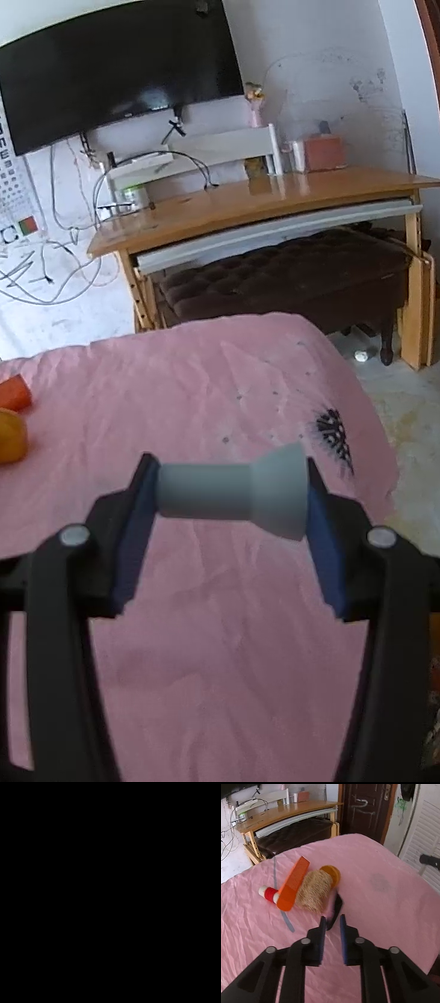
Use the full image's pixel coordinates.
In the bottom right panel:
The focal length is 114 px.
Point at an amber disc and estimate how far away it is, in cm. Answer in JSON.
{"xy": [332, 874], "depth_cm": 19.1}
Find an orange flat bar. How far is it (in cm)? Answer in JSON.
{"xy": [294, 885], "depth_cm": 15.8}
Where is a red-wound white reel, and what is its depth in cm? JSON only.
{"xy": [269, 894], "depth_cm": 16.8}
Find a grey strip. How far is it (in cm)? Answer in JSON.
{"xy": [287, 920], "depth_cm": 15.6}
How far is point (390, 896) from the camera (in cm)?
18.9
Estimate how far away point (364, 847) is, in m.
0.290
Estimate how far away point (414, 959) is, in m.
0.113
